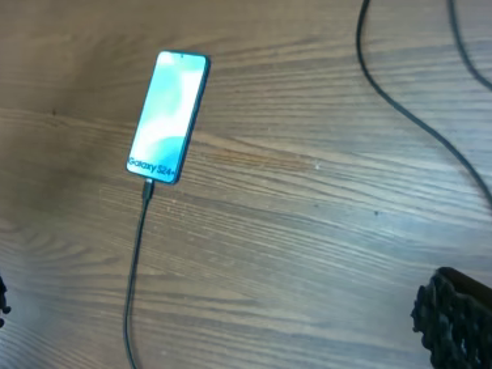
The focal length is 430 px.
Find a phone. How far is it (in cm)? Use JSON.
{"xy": [181, 70], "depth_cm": 52.2}
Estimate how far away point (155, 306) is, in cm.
47.8
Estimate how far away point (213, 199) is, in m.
0.475
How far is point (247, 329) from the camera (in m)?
0.428
